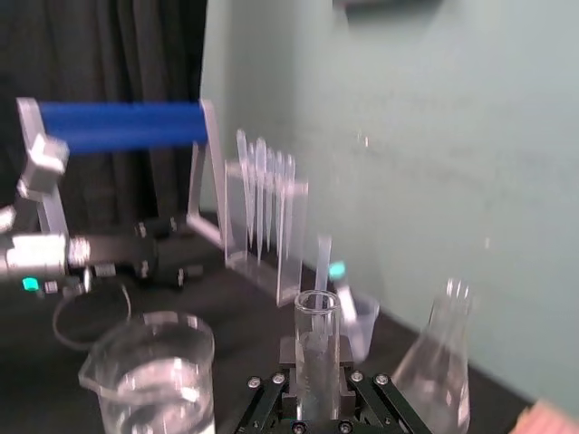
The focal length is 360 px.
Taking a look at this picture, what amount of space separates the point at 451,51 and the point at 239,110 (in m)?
0.744

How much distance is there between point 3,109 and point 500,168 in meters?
1.239

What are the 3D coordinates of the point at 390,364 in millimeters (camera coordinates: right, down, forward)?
(108, 159, 378)

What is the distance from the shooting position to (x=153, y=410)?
253 mm

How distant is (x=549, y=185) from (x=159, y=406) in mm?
628

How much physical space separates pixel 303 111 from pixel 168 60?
37.3 cm

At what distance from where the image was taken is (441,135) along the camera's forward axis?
684 mm

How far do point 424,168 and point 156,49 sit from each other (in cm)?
69.2

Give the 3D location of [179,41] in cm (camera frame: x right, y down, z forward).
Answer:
(-33.9, -54.4, 110.7)

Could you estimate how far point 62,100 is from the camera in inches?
40.44

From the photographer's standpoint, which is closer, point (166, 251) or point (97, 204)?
point (166, 251)

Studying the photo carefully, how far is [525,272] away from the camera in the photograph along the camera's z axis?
2.052 feet

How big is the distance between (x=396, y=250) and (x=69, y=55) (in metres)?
0.994

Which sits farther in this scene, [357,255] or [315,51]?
[357,255]

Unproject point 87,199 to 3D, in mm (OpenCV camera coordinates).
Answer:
(-614, -52, 1084)

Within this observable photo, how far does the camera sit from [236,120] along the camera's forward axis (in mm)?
1243

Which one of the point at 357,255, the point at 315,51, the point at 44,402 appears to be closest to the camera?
the point at 44,402

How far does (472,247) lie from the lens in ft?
2.273

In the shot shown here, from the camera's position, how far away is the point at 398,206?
80.5 cm

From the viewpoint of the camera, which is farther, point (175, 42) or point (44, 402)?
point (175, 42)

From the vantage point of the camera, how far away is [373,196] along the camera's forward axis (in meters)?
0.855

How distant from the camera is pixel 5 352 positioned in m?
0.402

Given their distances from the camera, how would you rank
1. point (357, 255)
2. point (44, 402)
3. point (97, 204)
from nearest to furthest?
point (44, 402), point (357, 255), point (97, 204)
